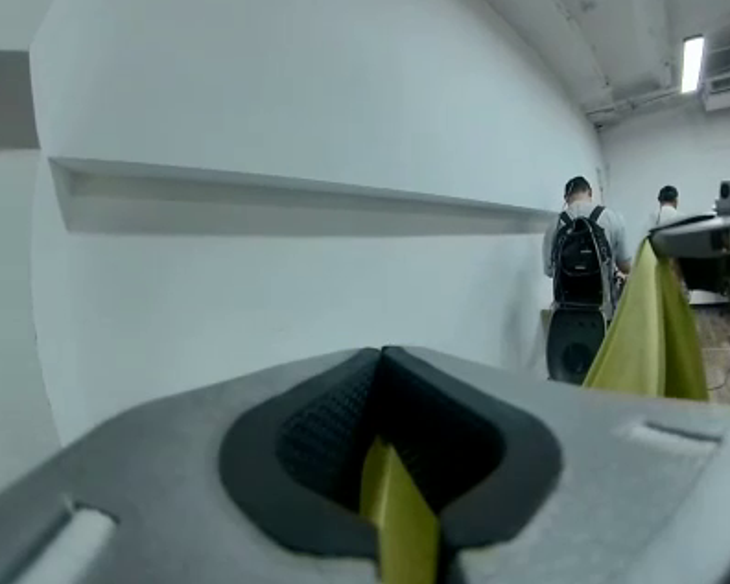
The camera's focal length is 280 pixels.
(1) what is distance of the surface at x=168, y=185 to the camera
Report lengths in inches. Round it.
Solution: 25 in
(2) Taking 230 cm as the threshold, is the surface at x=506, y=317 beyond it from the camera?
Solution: no
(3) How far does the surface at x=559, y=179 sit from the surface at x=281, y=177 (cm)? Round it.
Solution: 218 cm
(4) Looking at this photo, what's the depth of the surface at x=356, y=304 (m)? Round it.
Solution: 1.00 m
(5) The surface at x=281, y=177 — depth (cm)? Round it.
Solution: 66 cm
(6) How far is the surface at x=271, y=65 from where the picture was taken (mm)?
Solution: 573 mm
